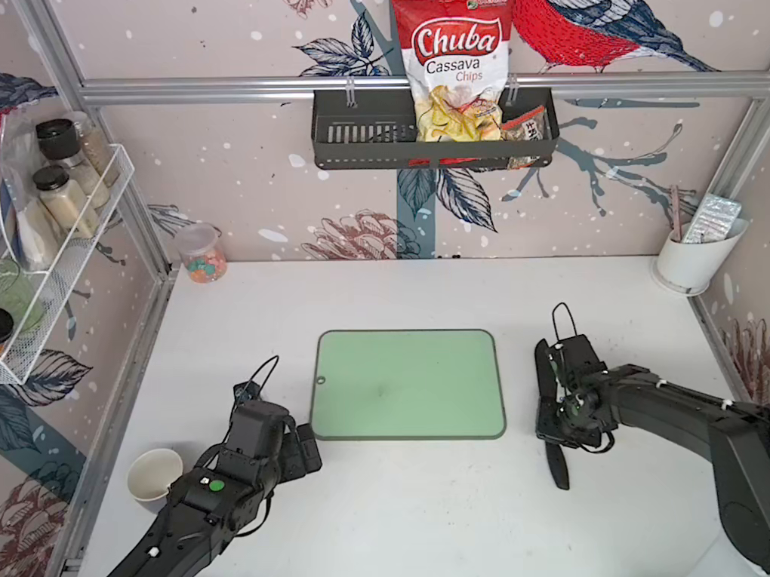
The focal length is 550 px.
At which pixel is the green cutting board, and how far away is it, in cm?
(368, 383), 101.0 cm
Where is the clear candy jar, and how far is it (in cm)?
(204, 258), 118.9 cm
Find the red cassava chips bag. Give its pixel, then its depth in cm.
(455, 43), 80.5 cm
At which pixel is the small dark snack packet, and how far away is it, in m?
(531, 127), 0.870 m
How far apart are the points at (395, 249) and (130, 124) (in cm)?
58.6
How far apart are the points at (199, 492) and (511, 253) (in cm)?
88.3
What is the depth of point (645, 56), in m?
0.94
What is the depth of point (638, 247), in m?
1.22
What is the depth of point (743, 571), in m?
0.52
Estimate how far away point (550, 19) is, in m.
0.90
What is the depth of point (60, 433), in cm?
91.8
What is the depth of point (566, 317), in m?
0.87
